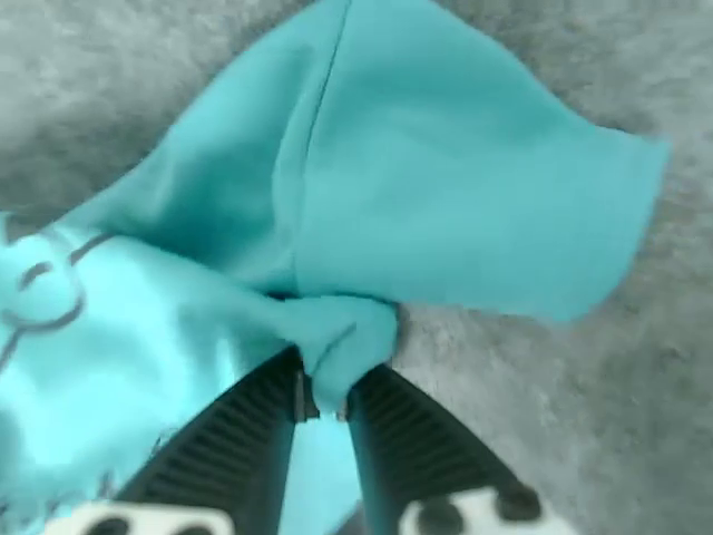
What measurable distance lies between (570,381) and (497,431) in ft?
0.11

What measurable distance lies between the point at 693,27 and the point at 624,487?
17.0 centimetres

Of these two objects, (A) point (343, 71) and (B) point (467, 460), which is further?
(A) point (343, 71)

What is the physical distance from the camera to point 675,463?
0.20 metres

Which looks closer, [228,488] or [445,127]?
[228,488]

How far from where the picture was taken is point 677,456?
0.650ft

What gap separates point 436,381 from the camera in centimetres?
18.5

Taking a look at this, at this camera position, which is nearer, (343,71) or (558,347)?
(343,71)

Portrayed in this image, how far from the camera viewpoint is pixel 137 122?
15.5 centimetres

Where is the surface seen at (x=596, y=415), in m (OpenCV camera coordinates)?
(0.093, 0.057, 0.191)

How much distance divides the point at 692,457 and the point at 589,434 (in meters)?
0.04

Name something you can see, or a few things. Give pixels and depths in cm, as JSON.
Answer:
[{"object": "teal shirt", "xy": [446, 201], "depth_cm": 13.3}]

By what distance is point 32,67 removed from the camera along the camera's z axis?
0.488ft

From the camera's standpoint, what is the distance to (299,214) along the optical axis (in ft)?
0.45

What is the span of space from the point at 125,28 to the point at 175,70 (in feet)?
0.06

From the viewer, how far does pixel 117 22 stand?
142 mm

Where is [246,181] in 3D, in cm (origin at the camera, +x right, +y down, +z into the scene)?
(-2.7, -2.2, 13.6)

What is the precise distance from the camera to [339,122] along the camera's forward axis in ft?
0.42
